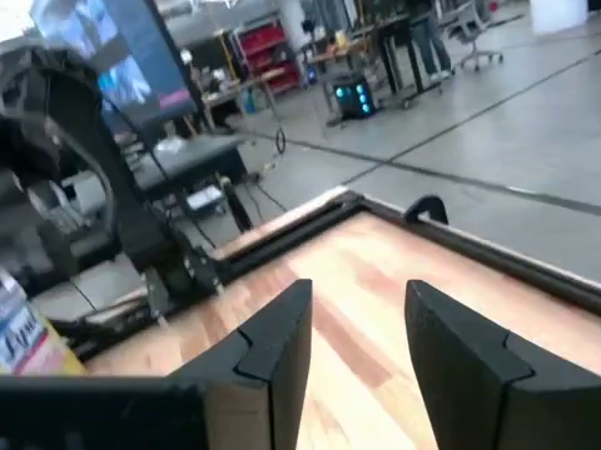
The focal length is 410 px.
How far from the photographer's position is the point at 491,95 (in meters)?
4.14

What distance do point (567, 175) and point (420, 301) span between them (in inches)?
107.44

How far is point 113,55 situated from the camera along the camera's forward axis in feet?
3.40

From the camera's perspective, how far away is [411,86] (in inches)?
199.30

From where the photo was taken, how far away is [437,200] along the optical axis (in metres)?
0.67

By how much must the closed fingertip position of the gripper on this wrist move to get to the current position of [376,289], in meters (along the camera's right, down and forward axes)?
(0.090, 0.071, 0.455)

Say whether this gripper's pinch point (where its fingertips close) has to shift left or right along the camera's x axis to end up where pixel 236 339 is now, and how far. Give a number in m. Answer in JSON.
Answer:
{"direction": "left", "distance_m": 0.027}

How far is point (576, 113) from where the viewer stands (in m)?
3.04

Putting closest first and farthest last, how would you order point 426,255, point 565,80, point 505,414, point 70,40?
point 505,414, point 426,255, point 70,40, point 565,80

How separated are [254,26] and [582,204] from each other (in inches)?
186.89

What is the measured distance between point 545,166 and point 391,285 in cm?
244.4

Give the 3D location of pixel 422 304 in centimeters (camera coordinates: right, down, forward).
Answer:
(2.7, 1.8, 8.9)

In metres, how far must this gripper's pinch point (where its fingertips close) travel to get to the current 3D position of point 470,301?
0.42

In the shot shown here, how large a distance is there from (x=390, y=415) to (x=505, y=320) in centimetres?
16.6

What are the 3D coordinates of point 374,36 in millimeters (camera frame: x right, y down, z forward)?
(890, -2240, 4782)

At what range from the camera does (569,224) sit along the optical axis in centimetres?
194.7

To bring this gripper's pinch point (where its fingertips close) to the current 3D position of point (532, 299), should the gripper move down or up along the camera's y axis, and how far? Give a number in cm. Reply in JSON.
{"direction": "down", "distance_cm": 6.5}

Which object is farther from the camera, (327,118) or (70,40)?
(327,118)

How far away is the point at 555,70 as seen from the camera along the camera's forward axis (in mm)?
4146

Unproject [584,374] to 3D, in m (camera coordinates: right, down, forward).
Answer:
(0.042, 0.022, 0.057)

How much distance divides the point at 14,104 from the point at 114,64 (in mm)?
704

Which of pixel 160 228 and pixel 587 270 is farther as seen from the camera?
pixel 587 270

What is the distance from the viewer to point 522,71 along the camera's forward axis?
450.7 cm

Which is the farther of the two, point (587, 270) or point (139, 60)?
point (587, 270)

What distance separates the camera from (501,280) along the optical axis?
1.600 feet

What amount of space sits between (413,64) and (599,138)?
272.0 centimetres

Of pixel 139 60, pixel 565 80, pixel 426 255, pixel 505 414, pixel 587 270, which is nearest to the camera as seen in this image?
pixel 505 414
